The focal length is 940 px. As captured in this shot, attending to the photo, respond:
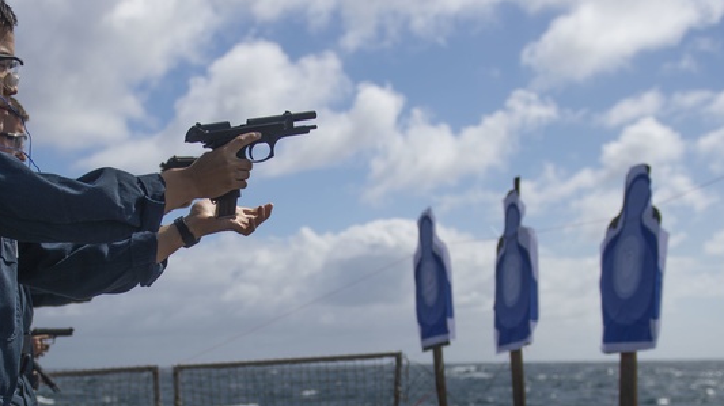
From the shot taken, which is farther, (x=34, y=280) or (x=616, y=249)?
(x=616, y=249)

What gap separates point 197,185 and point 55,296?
86 cm

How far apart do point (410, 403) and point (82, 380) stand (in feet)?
15.1

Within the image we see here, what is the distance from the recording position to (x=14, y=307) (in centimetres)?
212

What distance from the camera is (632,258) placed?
24.1 ft

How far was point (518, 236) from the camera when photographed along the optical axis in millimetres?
9154

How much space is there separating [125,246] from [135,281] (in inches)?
4.0

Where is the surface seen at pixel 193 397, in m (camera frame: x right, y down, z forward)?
(-2.49, 2.90, 14.28)

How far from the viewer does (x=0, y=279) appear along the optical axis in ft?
6.85

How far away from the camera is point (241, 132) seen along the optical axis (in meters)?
2.75

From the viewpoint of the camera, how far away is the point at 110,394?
14.3m

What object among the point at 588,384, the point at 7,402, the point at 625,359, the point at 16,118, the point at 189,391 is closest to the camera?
the point at 7,402

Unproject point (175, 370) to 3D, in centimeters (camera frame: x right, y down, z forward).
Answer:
(-246, 224, 1285)

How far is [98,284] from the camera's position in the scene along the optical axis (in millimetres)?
2443

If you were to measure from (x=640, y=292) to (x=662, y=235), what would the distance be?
0.48 meters

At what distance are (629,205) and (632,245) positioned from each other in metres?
0.33

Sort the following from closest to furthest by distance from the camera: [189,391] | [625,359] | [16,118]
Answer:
1. [16,118]
2. [625,359]
3. [189,391]

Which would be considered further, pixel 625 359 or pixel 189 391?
pixel 189 391

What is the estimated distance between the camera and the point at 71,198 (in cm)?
201

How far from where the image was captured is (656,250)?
7126 millimetres

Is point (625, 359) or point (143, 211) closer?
point (143, 211)

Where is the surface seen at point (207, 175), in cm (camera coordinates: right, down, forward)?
(-36, -6, 229)

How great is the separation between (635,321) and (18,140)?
5.56 meters
